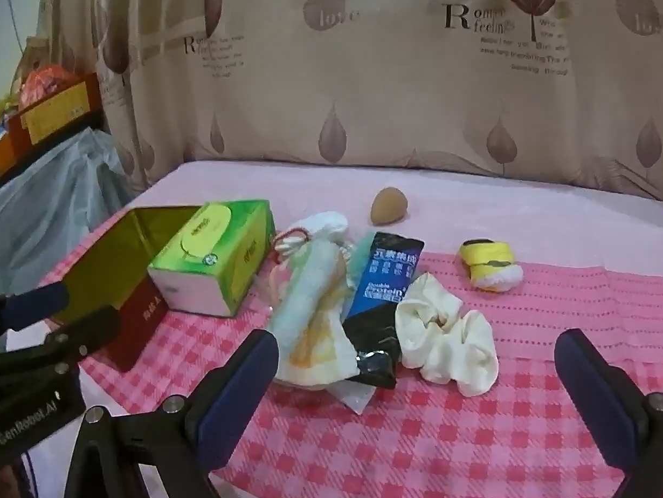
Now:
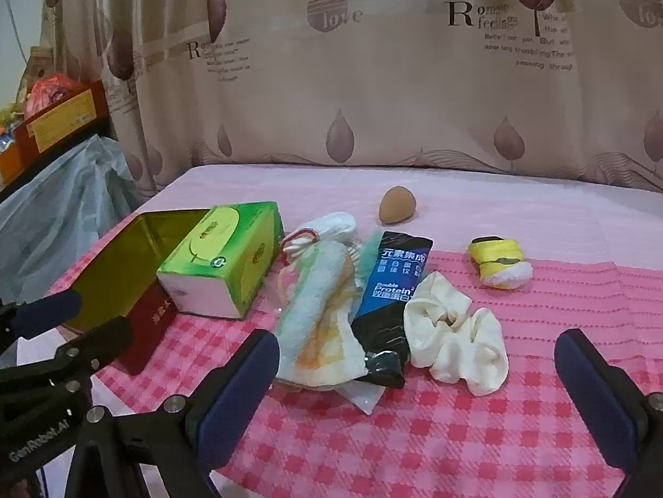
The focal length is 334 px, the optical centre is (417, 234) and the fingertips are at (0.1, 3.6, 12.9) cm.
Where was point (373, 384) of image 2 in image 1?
[364, 384]
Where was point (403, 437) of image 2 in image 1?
[394, 437]
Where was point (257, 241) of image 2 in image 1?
[249, 239]
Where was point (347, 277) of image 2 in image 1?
[339, 276]
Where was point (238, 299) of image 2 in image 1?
[229, 297]
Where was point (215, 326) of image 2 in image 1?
[205, 323]
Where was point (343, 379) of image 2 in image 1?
[334, 378]
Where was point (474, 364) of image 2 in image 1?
[465, 365]
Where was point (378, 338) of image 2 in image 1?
[370, 338]
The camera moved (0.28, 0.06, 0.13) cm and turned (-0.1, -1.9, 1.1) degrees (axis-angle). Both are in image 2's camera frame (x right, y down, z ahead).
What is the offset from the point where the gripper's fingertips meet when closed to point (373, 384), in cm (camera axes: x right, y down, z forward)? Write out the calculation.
In image 1: (364, 384)
Lens distortion: small
Corrected for the turn = (364, 384) rotated by (0.1, 1.9, -1.1) degrees = (378, 383)
Disparity in x = 378 - 373 = 5 px, too small to triangulate
Estimated depth ≈ 19.9 cm
Right of the camera ≈ -2.8 cm
Down from the camera ≈ 9.7 cm
From the fingertips = (right, down, depth) - fingertips = (-2.8, 9.7, 19.9) - (0.1, 3.6, 12.9) = (-2.9, 6.1, 7.0) cm
Between the fingers? no
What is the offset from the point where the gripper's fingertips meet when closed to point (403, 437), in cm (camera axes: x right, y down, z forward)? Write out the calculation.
In image 1: (394, 437)
Lens distortion: too large to triangulate
Estimated depth ≈ 19.7 cm
Right of the camera ≈ -0.9 cm
Down from the camera ≈ 13.8 cm
From the fingertips = (right, down, depth) - fingertips = (-0.9, 13.8, 19.7) - (0.1, 3.6, 12.9) = (-1.0, 10.2, 6.8) cm
Between the fingers? no
